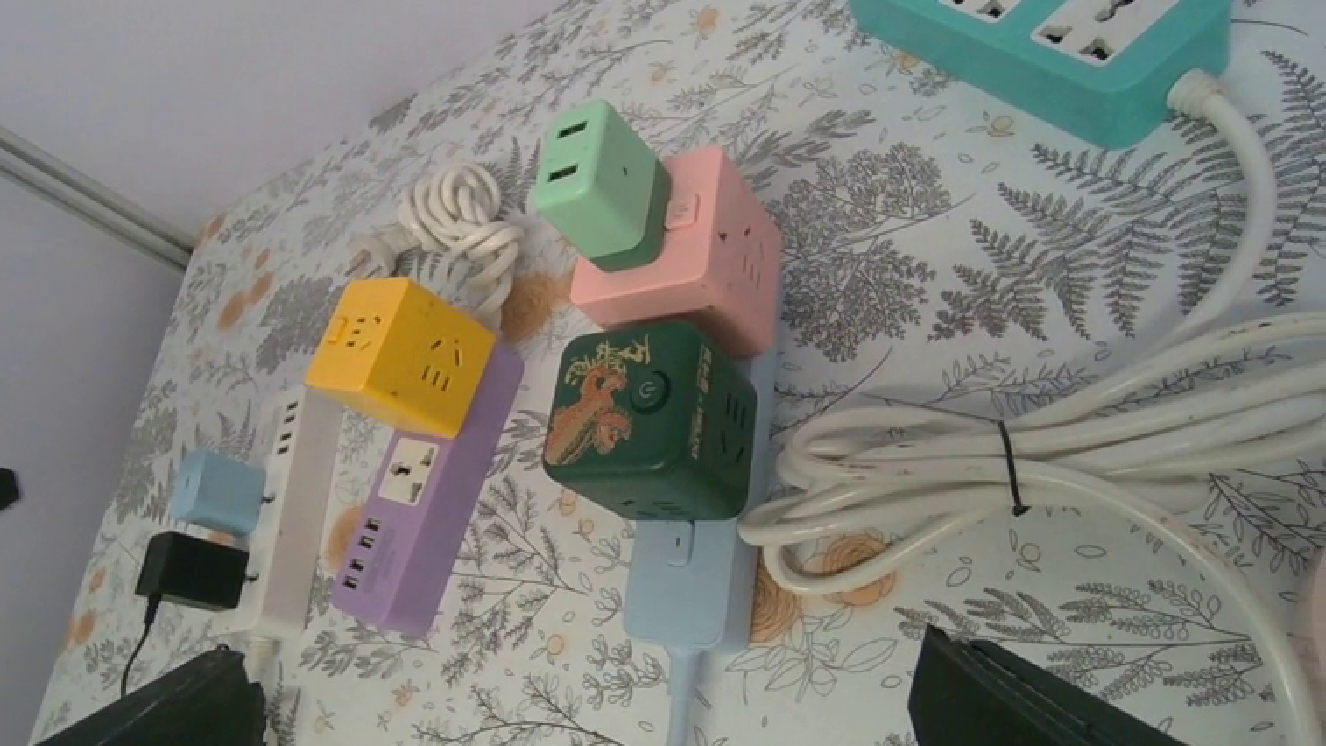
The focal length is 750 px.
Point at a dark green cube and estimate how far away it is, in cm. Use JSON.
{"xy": [647, 447], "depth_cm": 24.2}
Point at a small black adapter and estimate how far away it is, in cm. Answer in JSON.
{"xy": [193, 573], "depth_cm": 42.1}
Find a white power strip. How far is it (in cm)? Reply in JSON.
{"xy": [302, 419], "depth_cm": 47.7}
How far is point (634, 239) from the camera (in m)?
0.26
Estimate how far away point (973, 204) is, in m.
0.30
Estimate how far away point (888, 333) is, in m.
0.30
